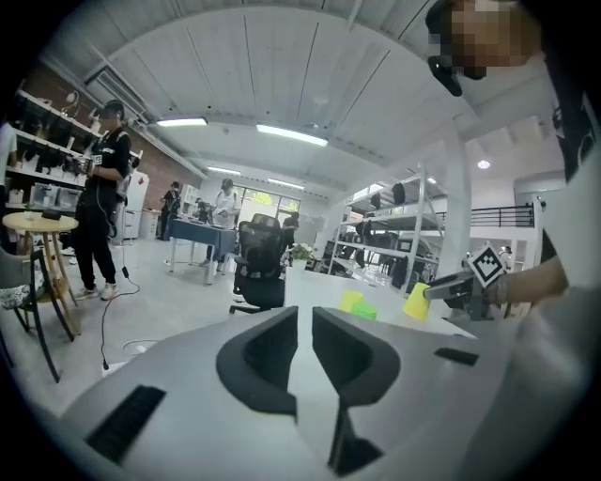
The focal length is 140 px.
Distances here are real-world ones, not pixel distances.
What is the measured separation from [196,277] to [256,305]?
148.9 cm

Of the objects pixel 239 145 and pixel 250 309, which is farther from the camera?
pixel 239 145

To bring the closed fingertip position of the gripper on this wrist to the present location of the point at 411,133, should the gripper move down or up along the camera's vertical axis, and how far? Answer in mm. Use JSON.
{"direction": "up", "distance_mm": 1719}

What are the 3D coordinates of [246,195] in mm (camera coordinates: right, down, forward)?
(-1924, -1503, 4580)

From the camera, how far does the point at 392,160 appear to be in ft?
7.66

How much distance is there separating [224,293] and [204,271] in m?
0.76

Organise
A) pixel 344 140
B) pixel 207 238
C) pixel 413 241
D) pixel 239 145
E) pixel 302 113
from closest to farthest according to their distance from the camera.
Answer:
pixel 413 241 → pixel 207 238 → pixel 302 113 → pixel 344 140 → pixel 239 145

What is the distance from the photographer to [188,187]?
3883mm

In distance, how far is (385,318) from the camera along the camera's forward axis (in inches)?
14.08

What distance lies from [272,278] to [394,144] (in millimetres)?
2911

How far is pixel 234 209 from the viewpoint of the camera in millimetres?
2260

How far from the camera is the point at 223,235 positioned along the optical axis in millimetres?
1736

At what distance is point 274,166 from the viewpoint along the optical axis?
393.3cm

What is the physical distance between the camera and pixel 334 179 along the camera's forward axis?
13.534ft

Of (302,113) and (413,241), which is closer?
(413,241)

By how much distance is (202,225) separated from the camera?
64.43 inches

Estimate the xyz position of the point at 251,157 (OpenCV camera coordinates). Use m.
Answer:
(-1.468, -2.356, 3.608)

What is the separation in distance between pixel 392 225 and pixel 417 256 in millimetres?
772

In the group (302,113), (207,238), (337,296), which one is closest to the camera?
(337,296)

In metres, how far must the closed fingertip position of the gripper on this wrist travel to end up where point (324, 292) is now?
0.43

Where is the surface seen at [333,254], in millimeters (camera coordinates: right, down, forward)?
(673, 314, 3006)

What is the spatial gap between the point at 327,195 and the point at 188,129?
178.44 inches

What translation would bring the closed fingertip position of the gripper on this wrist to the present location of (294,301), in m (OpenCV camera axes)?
(-0.031, 0.121, 0.272)

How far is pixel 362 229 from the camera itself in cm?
210.3

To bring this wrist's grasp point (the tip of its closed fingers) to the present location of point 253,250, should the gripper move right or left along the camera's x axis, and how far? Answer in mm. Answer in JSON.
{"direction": "left", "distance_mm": 493}

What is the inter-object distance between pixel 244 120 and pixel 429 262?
11.553 ft

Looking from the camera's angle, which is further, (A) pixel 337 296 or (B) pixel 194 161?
(B) pixel 194 161
